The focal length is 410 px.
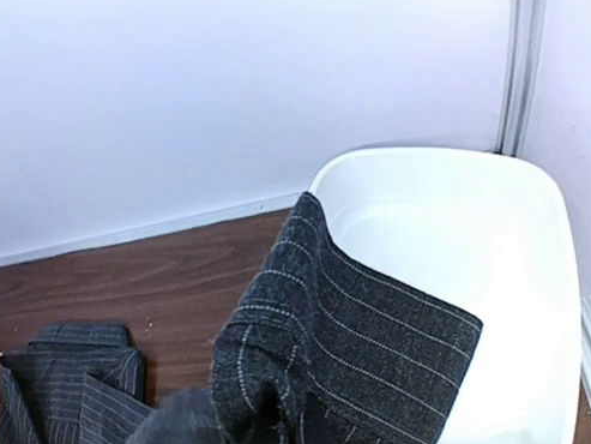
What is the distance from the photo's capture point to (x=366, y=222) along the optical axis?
486 millimetres

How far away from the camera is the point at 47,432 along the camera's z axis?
0.39 meters

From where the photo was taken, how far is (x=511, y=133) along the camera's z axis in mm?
493

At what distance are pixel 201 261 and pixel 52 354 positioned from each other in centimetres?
24.8

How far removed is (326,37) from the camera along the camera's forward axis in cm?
39.4

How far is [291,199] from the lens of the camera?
1.806ft

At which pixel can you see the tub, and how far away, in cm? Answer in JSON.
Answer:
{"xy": [542, 197], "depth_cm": 37.9}

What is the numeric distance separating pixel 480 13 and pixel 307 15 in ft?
0.64

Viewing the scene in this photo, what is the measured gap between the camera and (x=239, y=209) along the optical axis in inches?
22.09

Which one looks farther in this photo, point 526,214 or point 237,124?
point 237,124

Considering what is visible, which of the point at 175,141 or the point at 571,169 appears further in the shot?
the point at 175,141

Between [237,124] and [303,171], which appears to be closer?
[237,124]

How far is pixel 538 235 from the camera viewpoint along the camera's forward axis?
0.39 meters

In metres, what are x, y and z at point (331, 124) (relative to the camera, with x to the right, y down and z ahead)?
(0.044, -0.118, 0.481)

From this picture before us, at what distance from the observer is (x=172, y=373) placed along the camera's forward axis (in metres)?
0.43

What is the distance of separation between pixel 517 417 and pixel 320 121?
38.5 centimetres

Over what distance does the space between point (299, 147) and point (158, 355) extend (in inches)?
12.12

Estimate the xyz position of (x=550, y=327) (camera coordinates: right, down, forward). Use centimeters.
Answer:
(24.3, 10.4, 32.8)
